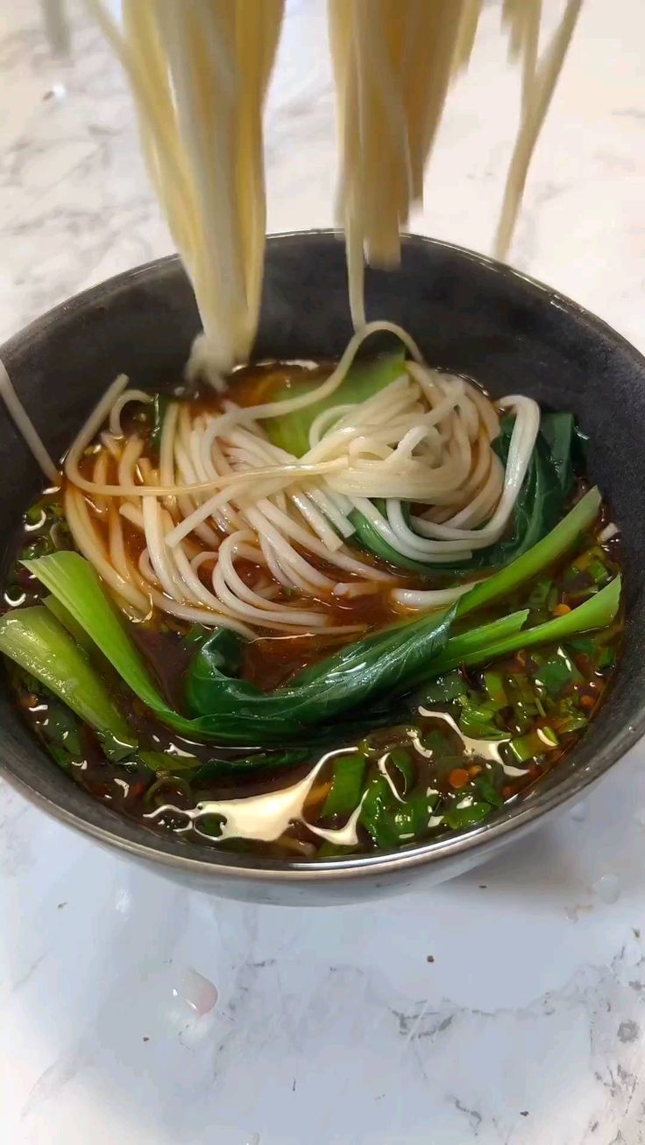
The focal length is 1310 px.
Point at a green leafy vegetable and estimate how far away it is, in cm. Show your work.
Pixel: (339, 669)
Edges: (119, 673), (614, 614)
Size in the image = √((614 - 119)² + (673 - 614)²) = 499 px
Real size ≈ 13.0 cm
Distance = focal length × real size / size in the image = 1310 × 13.0 / 499 = 34.1 cm
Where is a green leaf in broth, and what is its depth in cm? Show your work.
Pixel: (343, 395)
Edges: (268, 437), (405, 355)
Size in the image = √((405 - 268)² + (437 - 355)²) = 160 px
Real size ≈ 4.9 cm
Distance = focal length × real size / size in the image = 1310 × 4.9 / 160 = 40.1 cm
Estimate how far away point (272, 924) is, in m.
0.329
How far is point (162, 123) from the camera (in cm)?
29.6
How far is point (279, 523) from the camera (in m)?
0.377
